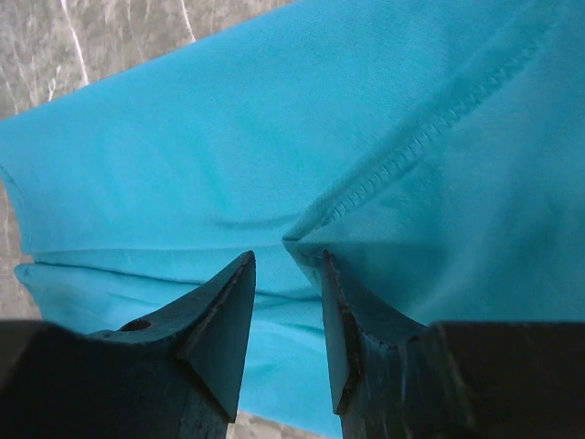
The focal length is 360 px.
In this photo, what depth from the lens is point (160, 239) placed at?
238 mm

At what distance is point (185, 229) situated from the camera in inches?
8.77

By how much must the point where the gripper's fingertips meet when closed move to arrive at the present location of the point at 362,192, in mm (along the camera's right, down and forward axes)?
(32, -29, 3)

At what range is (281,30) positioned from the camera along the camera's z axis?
0.16 meters

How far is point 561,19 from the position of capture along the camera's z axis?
4.31 inches

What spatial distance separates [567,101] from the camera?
0.11m

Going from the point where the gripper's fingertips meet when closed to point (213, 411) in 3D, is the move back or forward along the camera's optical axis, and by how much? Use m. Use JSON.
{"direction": "back", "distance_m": 0.064}

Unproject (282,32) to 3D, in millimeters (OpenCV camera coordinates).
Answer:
(-7, -81, 156)

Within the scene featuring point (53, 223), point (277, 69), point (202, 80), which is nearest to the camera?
point (277, 69)

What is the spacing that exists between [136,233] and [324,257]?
0.17 m

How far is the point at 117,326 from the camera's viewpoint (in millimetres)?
308

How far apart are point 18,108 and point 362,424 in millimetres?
385

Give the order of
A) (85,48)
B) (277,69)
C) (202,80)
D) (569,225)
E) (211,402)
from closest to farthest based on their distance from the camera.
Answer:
1. (211,402)
2. (569,225)
3. (277,69)
4. (202,80)
5. (85,48)

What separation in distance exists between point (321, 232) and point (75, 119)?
214mm

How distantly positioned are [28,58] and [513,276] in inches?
14.42

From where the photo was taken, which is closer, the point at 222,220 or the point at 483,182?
the point at 483,182

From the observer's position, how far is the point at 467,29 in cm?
12.3

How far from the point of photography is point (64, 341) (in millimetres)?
37

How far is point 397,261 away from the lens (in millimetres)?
152

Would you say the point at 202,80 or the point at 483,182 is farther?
the point at 202,80

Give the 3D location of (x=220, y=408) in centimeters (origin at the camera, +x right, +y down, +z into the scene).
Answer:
(-2.0, 4.9, 9.2)

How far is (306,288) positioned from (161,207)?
0.11 m

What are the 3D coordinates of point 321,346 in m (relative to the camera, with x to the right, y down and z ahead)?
(0.011, 0.068, 0.190)

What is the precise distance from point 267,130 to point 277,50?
0.119ft

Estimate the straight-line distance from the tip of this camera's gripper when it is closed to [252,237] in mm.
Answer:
50

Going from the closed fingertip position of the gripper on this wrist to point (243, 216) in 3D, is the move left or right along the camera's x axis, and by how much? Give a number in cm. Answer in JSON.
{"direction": "left", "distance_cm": 2.5}
